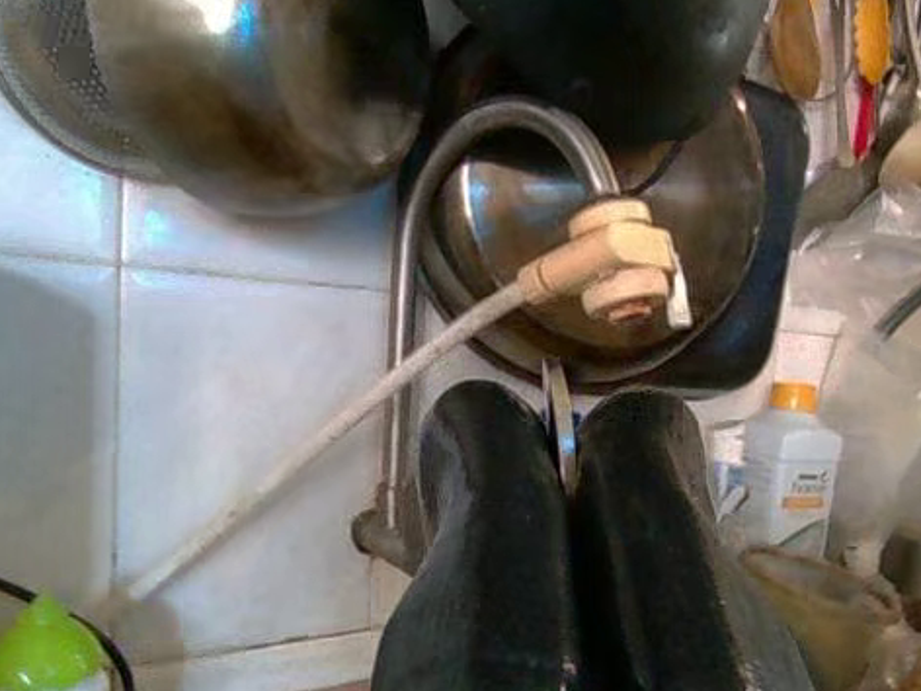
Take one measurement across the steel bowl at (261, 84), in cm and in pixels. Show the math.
True size ≈ 15.7 cm
Edges: (108, 84), (426, 84)
Size in pixels = 426 − 108 = 318 px
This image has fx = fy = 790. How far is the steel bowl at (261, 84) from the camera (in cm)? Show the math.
Depth = focal length × true size / size in pixels = 790 × 15.7 / 318 = 39.0 cm
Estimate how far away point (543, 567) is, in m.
0.066
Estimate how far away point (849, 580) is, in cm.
61.3
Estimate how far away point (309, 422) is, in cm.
51.8
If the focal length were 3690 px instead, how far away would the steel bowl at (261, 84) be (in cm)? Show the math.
Depth = focal length × true size / size in pixels = 3690 × 15.7 / 318 = 182.2 cm
